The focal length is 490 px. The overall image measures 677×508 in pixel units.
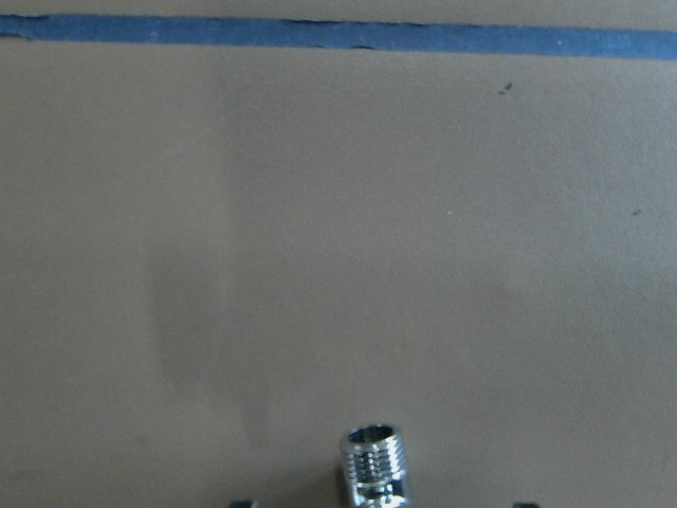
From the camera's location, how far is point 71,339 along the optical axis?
183 millimetres

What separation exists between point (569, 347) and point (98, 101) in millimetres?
194

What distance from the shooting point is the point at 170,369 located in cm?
18.2

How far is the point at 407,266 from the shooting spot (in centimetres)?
17.8

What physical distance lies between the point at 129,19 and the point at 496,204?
0.149 metres

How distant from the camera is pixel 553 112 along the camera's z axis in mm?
175

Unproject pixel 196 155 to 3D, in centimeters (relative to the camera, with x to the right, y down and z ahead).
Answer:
(-5.2, -3.6, 17.9)

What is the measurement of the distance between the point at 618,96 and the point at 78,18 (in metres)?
0.197

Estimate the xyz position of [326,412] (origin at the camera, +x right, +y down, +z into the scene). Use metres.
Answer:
(-0.005, 0.059, 0.181)

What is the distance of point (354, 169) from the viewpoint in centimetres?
17.7

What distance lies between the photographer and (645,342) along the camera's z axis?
177 millimetres

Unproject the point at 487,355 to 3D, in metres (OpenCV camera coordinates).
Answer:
(0.054, 0.037, 0.179)

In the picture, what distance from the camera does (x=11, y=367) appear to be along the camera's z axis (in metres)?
0.184

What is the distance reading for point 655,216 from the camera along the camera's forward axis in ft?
0.575

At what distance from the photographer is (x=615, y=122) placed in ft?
0.572

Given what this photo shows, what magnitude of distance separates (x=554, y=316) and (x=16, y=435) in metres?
0.206

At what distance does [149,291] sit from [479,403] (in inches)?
5.05

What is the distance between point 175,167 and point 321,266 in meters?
0.064
